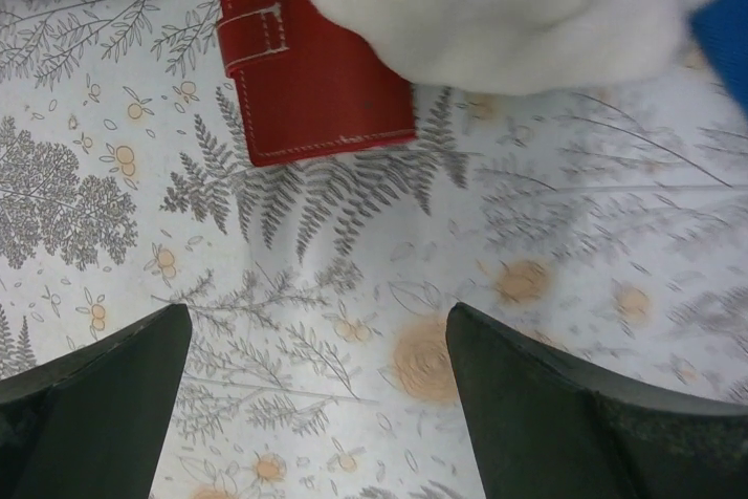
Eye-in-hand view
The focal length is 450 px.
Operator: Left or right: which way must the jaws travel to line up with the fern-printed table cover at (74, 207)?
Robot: Left.
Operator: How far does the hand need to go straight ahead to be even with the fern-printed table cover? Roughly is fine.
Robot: 107 mm.
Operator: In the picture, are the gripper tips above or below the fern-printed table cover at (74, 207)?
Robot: Below.
